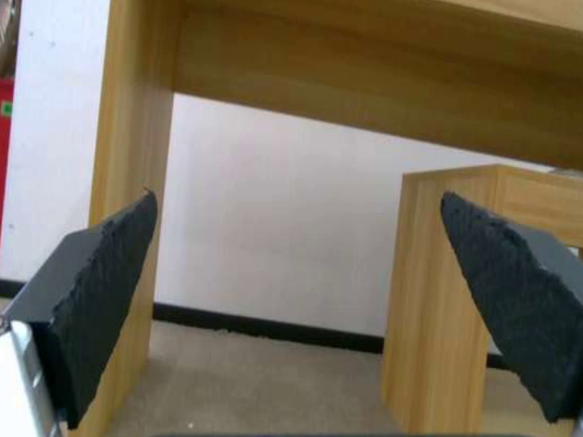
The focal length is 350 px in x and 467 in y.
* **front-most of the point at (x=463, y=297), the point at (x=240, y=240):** the point at (x=463, y=297)
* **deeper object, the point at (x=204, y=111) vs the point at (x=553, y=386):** the point at (x=204, y=111)
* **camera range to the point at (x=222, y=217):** 1.206 m
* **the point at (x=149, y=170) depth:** 0.766 m
